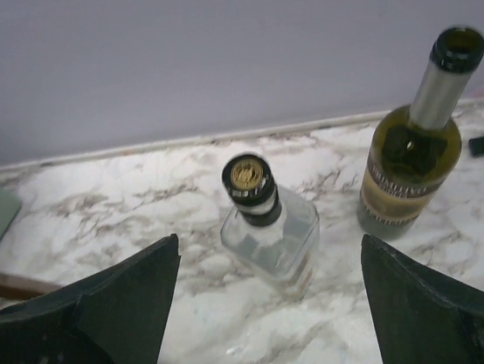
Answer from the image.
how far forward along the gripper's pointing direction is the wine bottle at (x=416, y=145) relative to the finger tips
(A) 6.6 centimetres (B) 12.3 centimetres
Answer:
B
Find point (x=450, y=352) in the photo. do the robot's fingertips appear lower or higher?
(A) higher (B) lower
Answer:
A
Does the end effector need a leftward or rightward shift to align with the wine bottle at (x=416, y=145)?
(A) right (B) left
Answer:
A
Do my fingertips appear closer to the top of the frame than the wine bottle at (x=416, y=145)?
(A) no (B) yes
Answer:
A
